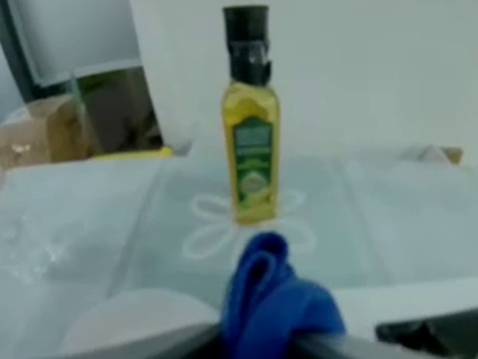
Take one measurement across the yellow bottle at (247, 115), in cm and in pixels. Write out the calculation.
Real size ≈ 4.5 cm
Endpoints: (223, 115), (278, 115)
Size in the image = 278 - 223 = 55 px
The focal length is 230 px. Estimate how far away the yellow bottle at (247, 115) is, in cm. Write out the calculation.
Distance = focal length × real size / size in the image = 230 × 4.5 / 55 = 18.8 cm
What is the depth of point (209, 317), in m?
0.175
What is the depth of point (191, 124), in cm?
90.8
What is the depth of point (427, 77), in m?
0.696
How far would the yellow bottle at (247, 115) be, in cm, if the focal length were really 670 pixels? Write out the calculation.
Distance = focal length × real size / size in the image = 670 × 4.5 / 55 = 54.8 cm
